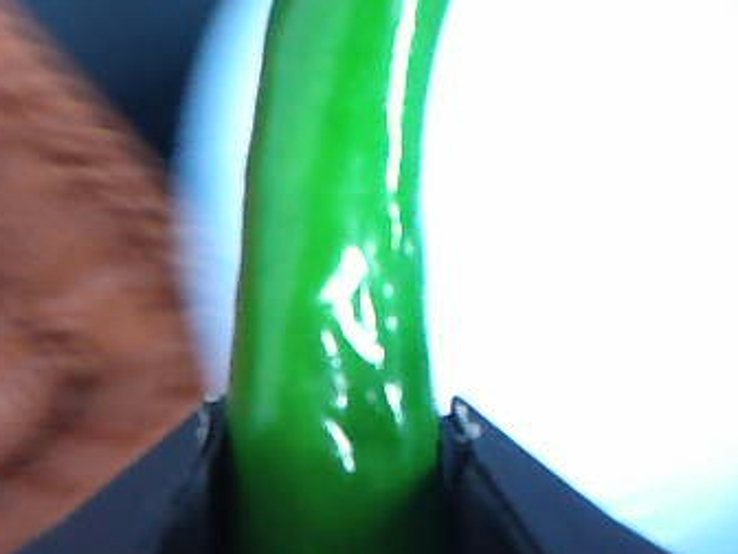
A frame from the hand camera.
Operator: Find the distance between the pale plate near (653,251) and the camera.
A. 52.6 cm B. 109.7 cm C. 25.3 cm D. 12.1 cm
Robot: C.
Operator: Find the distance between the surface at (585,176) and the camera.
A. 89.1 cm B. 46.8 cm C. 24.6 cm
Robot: C.
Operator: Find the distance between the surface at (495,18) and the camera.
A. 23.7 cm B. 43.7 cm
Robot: A.
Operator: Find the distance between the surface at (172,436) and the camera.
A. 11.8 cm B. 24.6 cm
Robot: A.
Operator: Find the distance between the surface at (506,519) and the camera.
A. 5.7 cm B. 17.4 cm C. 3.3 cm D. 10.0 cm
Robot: D.
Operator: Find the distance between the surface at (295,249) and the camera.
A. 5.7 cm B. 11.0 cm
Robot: B.
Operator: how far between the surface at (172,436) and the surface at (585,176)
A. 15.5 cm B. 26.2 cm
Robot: A.
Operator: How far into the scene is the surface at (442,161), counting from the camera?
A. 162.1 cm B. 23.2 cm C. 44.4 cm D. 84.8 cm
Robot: B.
